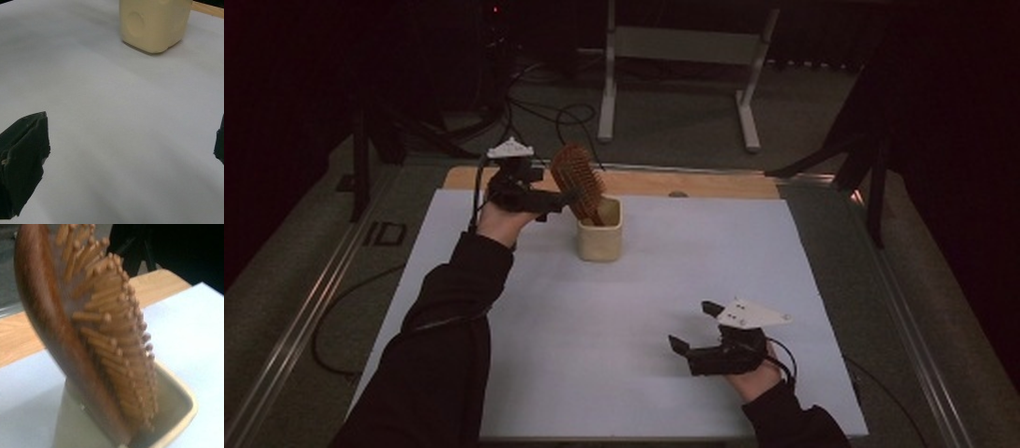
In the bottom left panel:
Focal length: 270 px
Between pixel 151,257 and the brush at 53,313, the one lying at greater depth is pixel 151,257.
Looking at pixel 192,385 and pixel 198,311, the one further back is pixel 198,311.
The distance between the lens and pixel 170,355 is 39.9 cm.
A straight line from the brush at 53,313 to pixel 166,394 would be 15.7 cm long.
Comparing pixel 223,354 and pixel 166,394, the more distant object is pixel 223,354.
